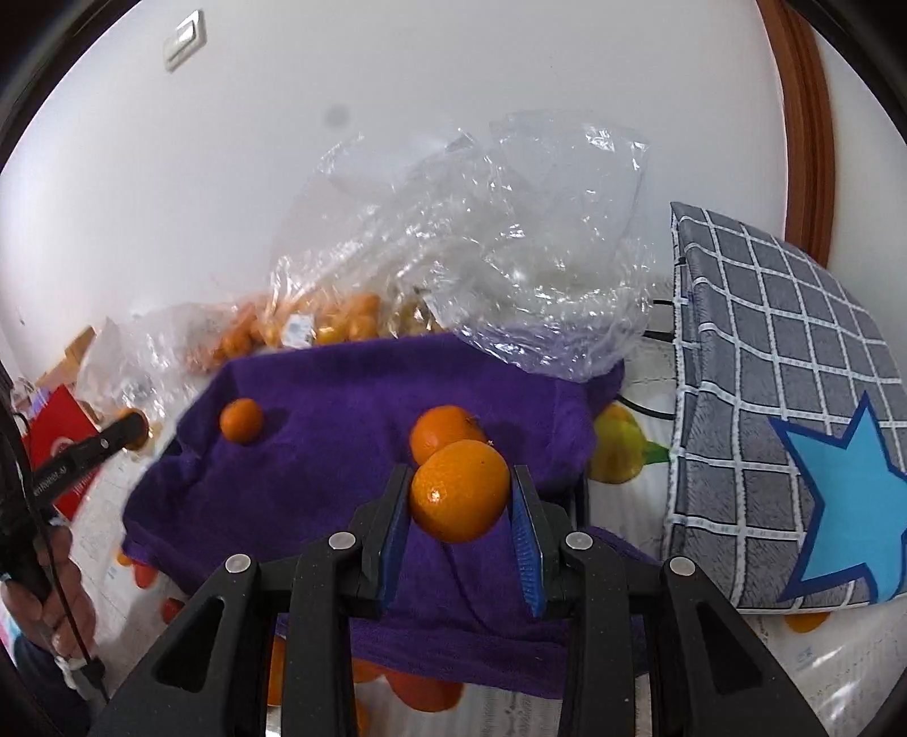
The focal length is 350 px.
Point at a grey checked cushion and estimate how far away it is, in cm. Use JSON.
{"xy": [735, 466], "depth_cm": 14.2}
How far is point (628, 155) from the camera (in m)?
0.151
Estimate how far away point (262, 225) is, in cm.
39.0
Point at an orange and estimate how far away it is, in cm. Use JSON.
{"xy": [461, 490], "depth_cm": 10.1}
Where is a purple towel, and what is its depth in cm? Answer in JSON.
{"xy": [341, 407], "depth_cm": 26.9}
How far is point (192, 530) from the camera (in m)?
0.190
